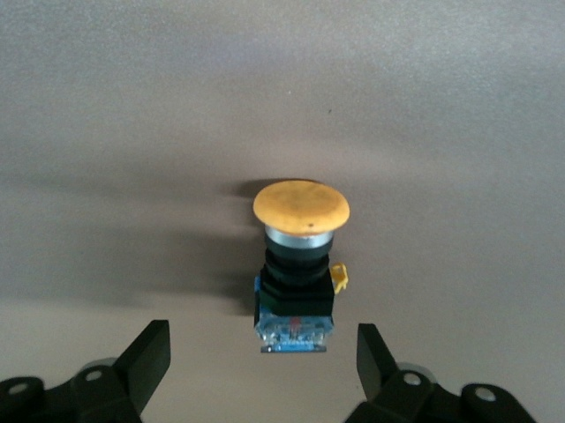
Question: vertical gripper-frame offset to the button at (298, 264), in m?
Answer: 0.044 m up

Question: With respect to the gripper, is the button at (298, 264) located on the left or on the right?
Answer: Right

